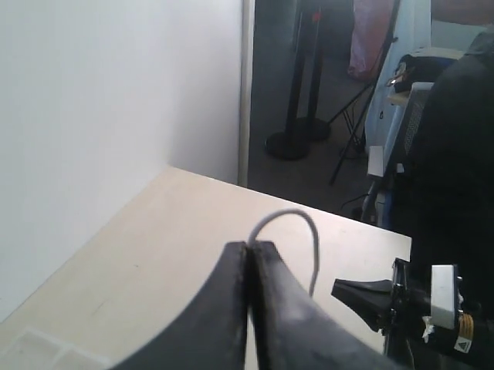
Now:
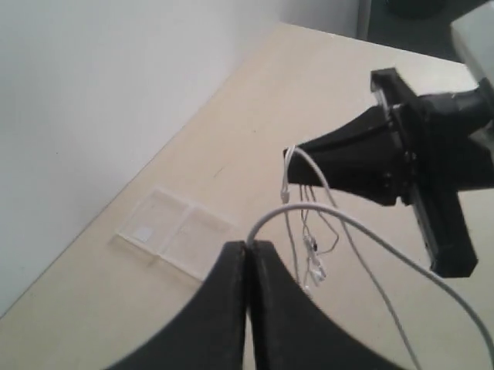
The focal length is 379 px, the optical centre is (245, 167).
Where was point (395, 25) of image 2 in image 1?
[272, 165]
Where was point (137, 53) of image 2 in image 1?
[25, 199]
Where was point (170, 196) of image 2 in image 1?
[42, 339]
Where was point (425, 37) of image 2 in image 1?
[296, 176]
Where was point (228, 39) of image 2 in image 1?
[117, 183]
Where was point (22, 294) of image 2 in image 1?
out of view
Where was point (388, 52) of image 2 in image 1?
[254, 196]
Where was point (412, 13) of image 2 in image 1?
[284, 157]
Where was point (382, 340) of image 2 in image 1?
out of view
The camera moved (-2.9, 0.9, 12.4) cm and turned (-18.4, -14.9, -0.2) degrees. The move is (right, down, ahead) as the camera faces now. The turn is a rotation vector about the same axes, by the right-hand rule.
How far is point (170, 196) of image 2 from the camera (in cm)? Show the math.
In image 1: (42, 339)
Lens distortion: small
With the camera's turn undone = (42, 339) rotated by (18.4, 14.9, 0.2) degrees = (166, 197)
Parallax in x = 166 - 170 = -4 px, too small to triangulate
Estimated depth ≈ 70.1 cm
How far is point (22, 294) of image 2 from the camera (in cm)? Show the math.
In image 1: out of view, so can't triangulate
Estimated depth ≈ 62.5 cm
